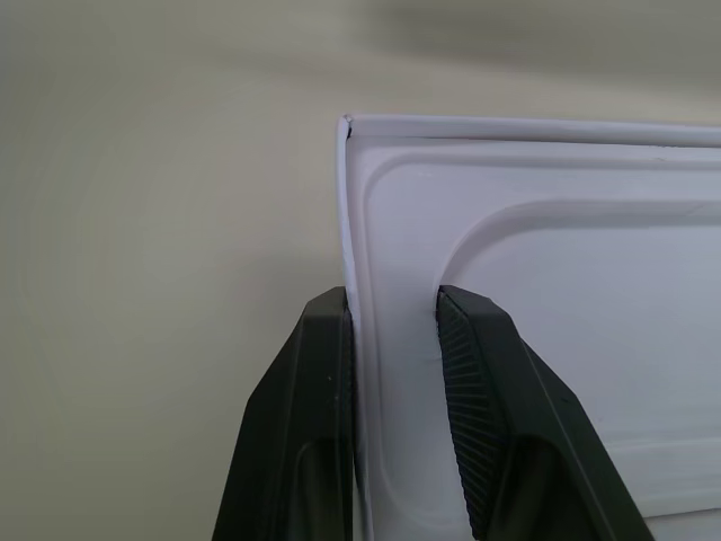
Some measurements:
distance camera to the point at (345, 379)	2.6 in
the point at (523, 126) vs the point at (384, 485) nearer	the point at (384, 485)
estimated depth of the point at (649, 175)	4.7 in
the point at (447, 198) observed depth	4.2 in
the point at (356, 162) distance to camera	4.2 in
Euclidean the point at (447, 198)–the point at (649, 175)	2.4 in
